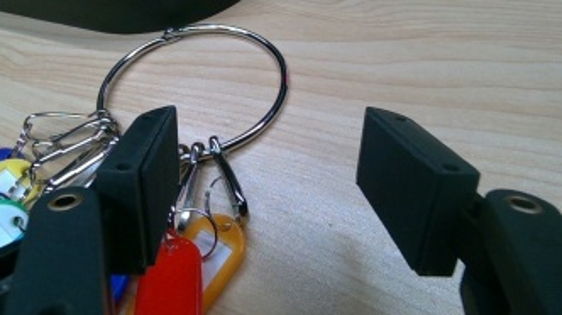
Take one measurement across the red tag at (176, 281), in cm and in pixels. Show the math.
Real size ≈ 1.8 cm
Endpoints: (139, 281), (200, 281)
Apparent size = 200 - 139 = 61 px
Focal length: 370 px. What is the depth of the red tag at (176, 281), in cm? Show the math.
Depth = focal length · real size / apparent size = 370 · 1.8 / 61 = 10.9 cm
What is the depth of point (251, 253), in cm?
12.3
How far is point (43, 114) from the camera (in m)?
0.166
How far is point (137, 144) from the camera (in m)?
0.078
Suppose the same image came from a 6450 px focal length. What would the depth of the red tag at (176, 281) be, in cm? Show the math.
Depth = focal length · real size / apparent size = 6450 · 1.8 / 61 = 190.3 cm
